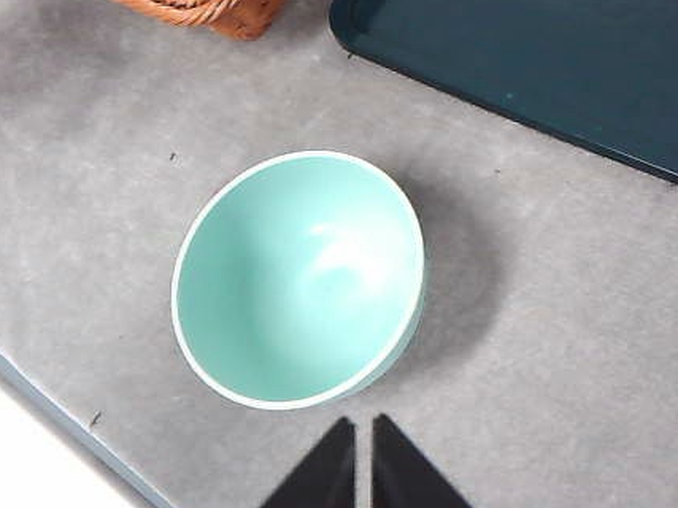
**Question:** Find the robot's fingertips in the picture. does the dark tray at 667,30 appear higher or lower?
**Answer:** higher

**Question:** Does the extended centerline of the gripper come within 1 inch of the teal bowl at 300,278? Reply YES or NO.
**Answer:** NO

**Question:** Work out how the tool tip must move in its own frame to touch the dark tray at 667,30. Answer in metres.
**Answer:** right by 0.149 metres, then up by 0.053 metres, then forward by 0.263 metres

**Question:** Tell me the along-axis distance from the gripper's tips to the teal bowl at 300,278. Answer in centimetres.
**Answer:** 23.4 centimetres

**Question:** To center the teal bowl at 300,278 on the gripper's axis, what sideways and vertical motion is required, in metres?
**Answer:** left by 0.031 metres, then down by 0.065 metres

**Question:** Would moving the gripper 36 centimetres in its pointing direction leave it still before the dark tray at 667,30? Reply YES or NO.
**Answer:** NO

